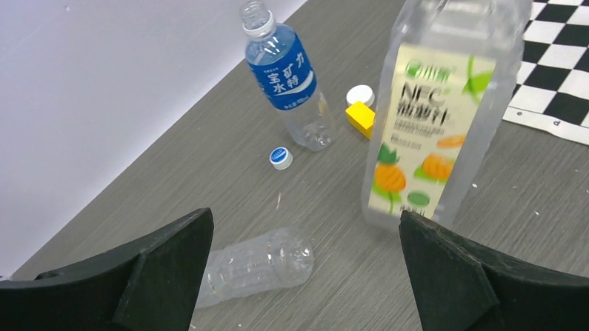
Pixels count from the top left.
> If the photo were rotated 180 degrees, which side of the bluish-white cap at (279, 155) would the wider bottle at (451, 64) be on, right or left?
Left.
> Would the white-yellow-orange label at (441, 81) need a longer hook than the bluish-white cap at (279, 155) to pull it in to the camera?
No.
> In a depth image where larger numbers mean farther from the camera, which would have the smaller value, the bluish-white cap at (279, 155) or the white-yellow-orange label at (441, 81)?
The white-yellow-orange label.
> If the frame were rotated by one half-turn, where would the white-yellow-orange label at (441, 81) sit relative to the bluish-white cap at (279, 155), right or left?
Left.
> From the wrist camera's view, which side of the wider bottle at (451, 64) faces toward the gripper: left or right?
Left.
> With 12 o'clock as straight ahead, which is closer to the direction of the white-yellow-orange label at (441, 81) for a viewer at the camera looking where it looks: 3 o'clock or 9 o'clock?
3 o'clock.
